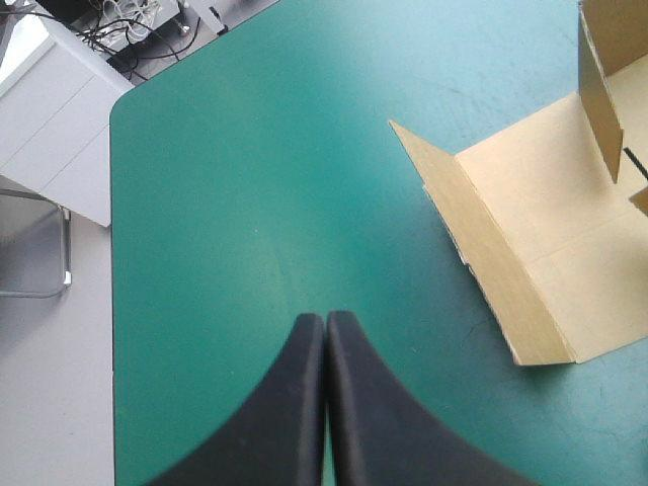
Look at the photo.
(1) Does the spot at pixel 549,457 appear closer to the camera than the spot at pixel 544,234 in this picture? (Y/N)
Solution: Y.
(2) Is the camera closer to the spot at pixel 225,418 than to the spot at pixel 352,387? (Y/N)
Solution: N.
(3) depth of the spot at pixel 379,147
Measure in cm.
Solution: 45.8 cm.
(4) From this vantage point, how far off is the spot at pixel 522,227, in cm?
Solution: 37.0 cm.
